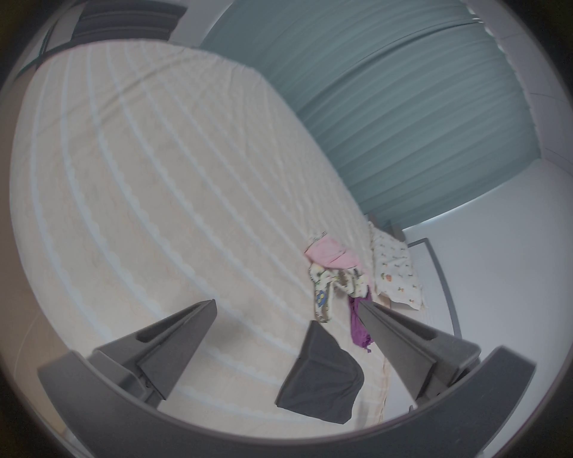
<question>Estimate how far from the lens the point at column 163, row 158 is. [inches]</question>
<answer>It's roughly 9.5 in from the lens.</answer>
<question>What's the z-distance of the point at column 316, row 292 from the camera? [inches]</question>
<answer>Roughly 16.4 in from the viewpoint.</answer>
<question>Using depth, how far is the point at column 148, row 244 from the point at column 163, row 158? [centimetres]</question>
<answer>Straight line: 17.4 cm.</answer>
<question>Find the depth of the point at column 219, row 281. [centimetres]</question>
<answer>I'd say 25.4 cm.</answer>
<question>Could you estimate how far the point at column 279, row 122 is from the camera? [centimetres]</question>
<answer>That's 70.8 cm.</answer>
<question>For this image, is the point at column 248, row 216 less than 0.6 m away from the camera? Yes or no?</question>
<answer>yes</answer>
